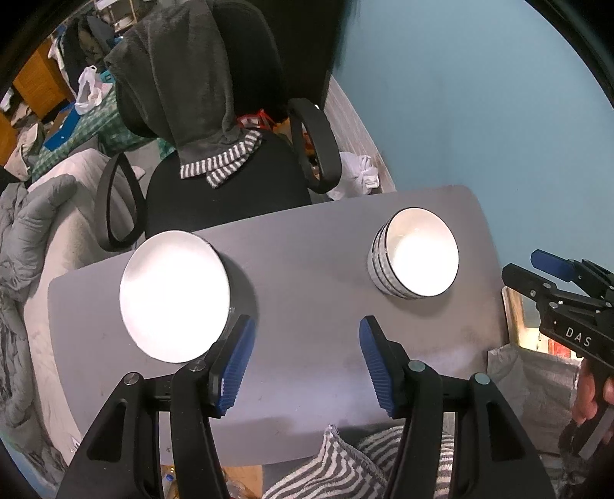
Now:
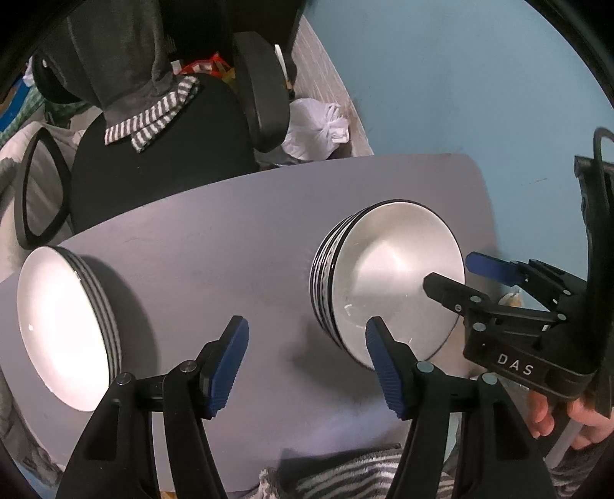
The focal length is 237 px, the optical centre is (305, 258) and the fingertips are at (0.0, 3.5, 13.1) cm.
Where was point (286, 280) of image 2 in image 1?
[344, 277]
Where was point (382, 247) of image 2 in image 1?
[408, 245]
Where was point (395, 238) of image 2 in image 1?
[417, 234]
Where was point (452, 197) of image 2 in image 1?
[455, 215]
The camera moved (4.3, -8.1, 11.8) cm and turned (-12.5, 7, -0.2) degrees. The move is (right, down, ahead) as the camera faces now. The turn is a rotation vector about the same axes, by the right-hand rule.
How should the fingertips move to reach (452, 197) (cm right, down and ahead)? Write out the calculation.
Same point in image 1: (455, 215)
Lens distortion: significant, but it mostly cancels in the depth
Corrected for the turn = (455, 215) rotated by (12.5, -7, 0.2) degrees = (425, 164)
Parallax in y = 164 − 197 = -33 px
Pixels from centre = 164 − 258 = -94 px
Depth = (focal length × move down − pixels from centre × move ahead) ÷ parallax = (237 × (-8.1) − (-94) × 11.8) ÷ (-33) = (-1919.7 − (-1109.2)) ÷ (-33) = -810.5 ÷ (-33) = 24.6 cm
Right of the camera ≈ 18.3 cm
Down from the camera ≈ -7.6 cm
From the fingertips = (right, down, depth) − fingertips = (18.3, -7.6, 24.6) − (0.0, 3.5, 13.1) = (18.3, -11.1, 11.5) cm
Is that point where the fingertips would close? no
